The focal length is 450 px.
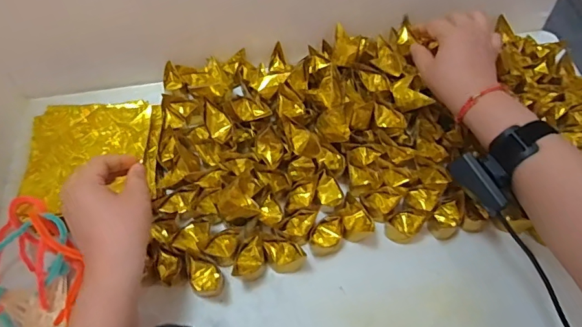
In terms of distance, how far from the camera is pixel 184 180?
53.5 centimetres

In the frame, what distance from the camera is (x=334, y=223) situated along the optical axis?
52.1cm

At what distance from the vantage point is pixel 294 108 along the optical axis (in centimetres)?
57.3

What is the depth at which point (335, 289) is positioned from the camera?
0.51 meters

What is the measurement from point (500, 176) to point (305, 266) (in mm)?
232

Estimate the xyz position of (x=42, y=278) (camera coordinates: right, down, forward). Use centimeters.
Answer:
(-26.7, 12.3, 48.1)

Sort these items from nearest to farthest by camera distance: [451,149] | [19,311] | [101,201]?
[101,201]
[19,311]
[451,149]

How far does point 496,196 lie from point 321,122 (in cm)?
21.4

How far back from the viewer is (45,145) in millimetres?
556

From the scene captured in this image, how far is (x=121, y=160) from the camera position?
46.3 cm

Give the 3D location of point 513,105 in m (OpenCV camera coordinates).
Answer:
(0.238, -0.063, 0.479)

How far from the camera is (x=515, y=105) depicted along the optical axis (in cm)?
47.9

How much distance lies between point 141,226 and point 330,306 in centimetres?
22.3

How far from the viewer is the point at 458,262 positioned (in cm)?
52.2

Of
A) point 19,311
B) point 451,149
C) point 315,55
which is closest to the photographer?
point 19,311

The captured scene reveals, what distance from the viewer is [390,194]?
0.54 metres

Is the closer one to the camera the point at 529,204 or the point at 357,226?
the point at 529,204

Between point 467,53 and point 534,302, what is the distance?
0.946ft

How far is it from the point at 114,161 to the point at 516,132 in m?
0.41

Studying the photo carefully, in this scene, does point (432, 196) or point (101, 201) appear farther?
point (432, 196)

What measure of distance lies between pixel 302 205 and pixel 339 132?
0.324 ft

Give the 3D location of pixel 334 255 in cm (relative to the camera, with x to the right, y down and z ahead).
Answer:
(5.0, 10.8, 52.4)

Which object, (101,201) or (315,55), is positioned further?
(315,55)
